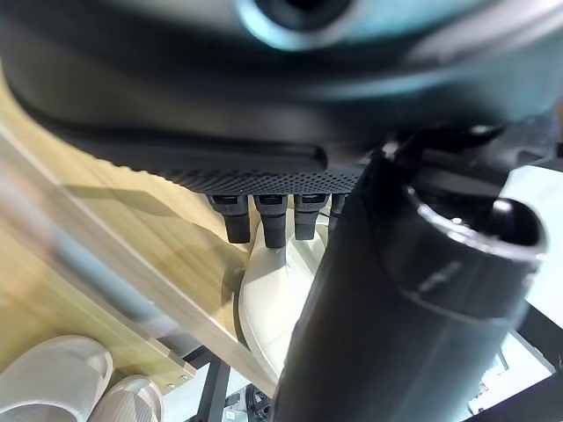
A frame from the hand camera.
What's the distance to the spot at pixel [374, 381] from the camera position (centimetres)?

6.1cm.

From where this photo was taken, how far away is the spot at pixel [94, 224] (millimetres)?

158mm.

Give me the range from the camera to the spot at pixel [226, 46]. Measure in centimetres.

4.6cm.

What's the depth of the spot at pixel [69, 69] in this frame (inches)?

1.9in.

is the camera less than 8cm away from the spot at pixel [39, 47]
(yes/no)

Yes.

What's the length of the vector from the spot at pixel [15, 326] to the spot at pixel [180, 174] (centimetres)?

35.0cm.

